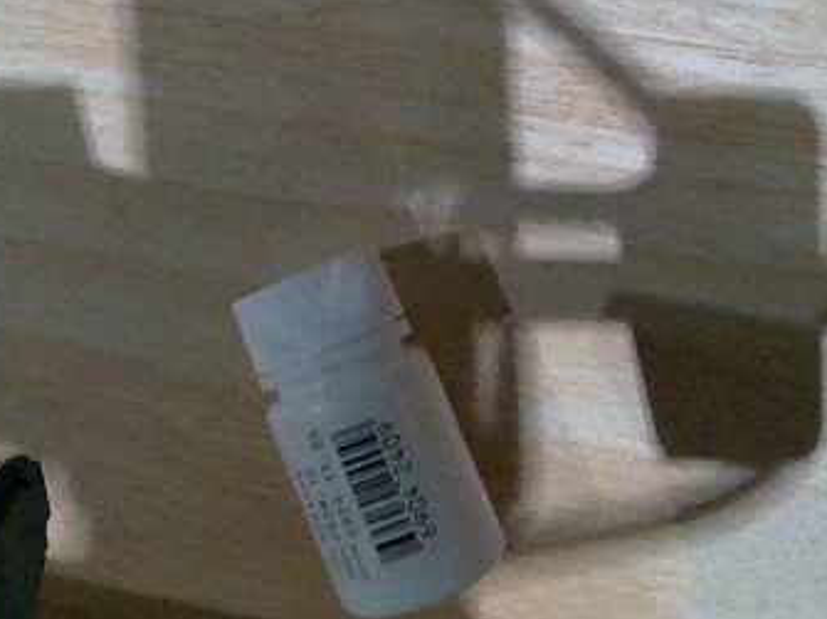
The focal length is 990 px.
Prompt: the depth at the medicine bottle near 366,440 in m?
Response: The camera is 0.141 m from the medicine bottle near 366,440.

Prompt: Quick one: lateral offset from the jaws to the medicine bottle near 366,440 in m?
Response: My estimate is 0.007 m to the left.

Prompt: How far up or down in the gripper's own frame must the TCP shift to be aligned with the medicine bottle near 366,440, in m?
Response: The up/down offset of the medicine bottle near 366,440 from the tool axis, in the gripper's own frame, is 0.021 m down.

